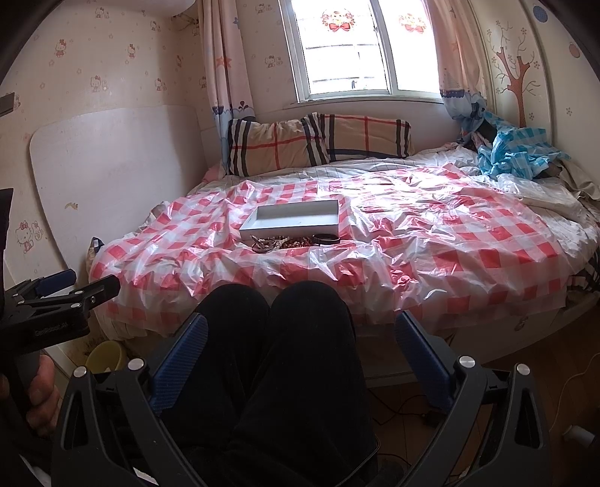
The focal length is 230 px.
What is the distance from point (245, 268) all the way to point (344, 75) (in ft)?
5.592

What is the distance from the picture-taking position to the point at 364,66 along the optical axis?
1.293 m

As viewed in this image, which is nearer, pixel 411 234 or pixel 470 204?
pixel 411 234

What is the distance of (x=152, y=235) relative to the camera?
76.8cm

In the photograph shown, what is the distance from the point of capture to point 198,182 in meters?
1.490

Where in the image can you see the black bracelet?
(325, 238)

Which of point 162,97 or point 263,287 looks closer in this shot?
point 263,287

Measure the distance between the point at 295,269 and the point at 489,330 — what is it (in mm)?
571

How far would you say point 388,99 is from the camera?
123.5 cm

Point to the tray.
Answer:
(290, 226)

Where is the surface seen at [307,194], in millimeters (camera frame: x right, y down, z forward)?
(27, -241, 965)

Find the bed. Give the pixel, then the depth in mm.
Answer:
(450, 244), 429 mm

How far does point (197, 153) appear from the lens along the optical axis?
1.460 m

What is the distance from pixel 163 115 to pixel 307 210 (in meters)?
1.150

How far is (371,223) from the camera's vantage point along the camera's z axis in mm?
616

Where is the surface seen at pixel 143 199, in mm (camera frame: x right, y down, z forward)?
(-818, -269, 968)

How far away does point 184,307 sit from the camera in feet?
1.574

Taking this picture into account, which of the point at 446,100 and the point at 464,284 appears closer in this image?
the point at 464,284

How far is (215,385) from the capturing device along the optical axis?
0.251m

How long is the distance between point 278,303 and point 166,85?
5.214ft
